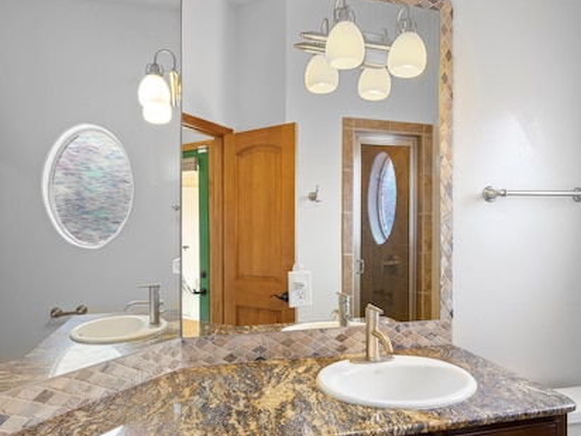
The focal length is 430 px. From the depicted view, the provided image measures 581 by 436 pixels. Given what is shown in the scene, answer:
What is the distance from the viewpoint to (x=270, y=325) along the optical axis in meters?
1.60

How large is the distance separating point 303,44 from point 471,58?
2.42 ft

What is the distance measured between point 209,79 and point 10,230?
32.2 inches

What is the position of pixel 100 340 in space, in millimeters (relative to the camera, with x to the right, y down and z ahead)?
(-556, 363, 1277)

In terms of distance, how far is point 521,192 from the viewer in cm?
182

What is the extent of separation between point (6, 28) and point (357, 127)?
3.65 ft

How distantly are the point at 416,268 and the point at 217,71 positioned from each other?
1.07 metres

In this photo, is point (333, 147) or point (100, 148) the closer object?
point (100, 148)

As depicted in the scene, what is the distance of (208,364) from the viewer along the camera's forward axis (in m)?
1.54

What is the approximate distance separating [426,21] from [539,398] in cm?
144

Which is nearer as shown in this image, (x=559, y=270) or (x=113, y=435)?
(x=113, y=435)

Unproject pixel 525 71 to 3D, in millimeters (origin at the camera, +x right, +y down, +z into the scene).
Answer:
(1029, -638, 1900)

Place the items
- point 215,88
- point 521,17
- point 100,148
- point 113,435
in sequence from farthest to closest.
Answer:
point 521,17, point 215,88, point 100,148, point 113,435

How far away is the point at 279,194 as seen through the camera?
5.28 feet

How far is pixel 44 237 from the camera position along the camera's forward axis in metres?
1.16

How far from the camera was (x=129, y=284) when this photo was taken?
1.35 metres

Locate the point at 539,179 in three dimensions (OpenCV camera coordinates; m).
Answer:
(1.11, -0.17, 1.91)

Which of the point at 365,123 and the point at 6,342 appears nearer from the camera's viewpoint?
the point at 6,342

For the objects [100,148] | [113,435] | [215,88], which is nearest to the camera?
[113,435]

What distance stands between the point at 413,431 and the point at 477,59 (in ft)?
4.99

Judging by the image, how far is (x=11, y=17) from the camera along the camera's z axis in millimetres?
1104

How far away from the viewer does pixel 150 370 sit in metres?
1.41

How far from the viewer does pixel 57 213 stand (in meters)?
1.19
